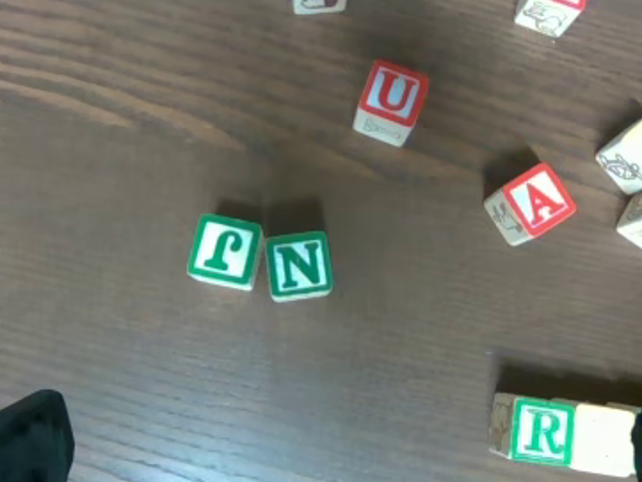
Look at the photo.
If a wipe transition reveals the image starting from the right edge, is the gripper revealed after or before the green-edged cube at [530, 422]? after
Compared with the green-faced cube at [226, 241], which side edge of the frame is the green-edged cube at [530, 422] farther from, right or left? left
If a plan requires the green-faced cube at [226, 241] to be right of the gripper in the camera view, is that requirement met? no
